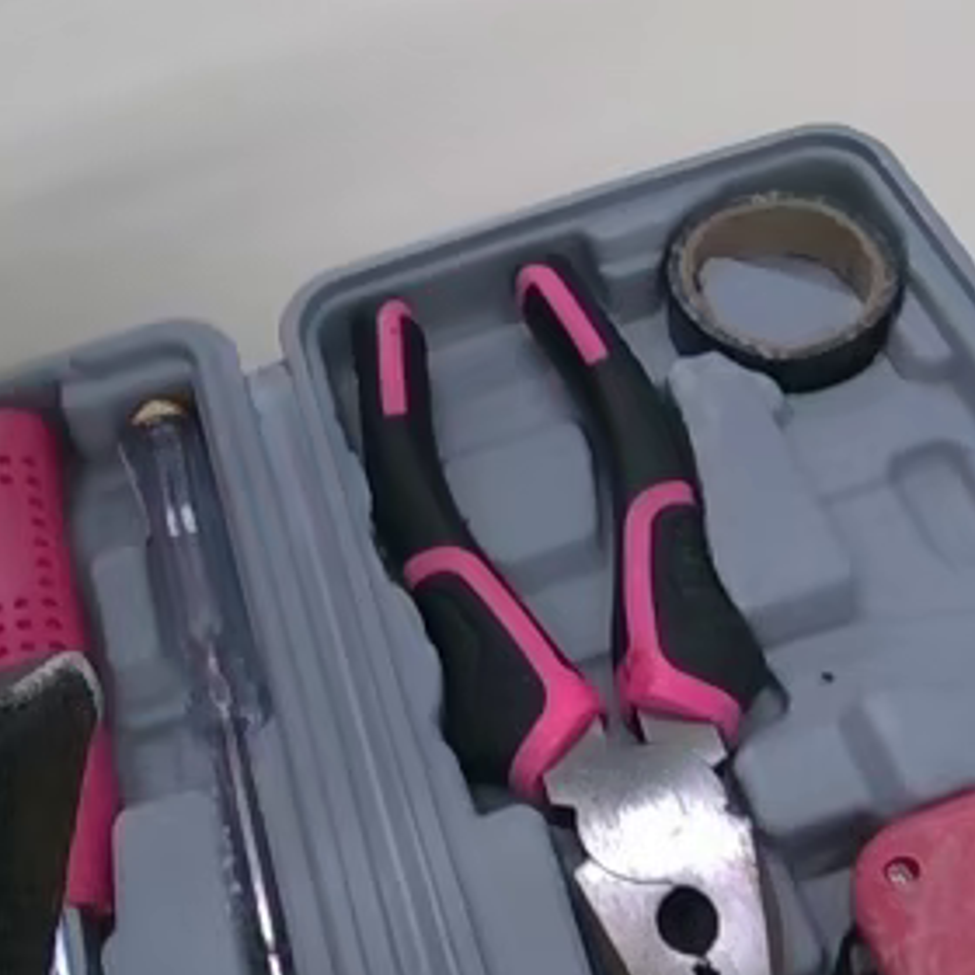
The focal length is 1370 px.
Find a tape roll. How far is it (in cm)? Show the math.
Position in the image: (774, 228)
Edges: (670, 245), (889, 326)
Size in the image = √((889 - 670)² + (326 - 245)²) = 233 px
Real size ≈ 4.4 cm
Distance = focal length · real size / size in the image = 1370 · 4.4 / 233 = 25.9 cm
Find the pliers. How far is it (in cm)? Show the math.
Position in the image: (663, 865)
Edges: (458, 751), (762, 649)
Size in the image = √((762 - 458)² + (751 - 649)²) = 321 px
Real size ≈ 4.8 cm
Distance = focal length · real size / size in the image = 1370 · 4.8 / 321 = 20.5 cm
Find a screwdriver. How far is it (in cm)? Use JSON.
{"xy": [193, 569], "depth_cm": 23.5}
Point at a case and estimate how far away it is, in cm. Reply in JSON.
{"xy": [941, 531], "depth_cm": 21.8}
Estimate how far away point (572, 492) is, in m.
0.231
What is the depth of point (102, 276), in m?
0.297
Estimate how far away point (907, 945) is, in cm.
17.6
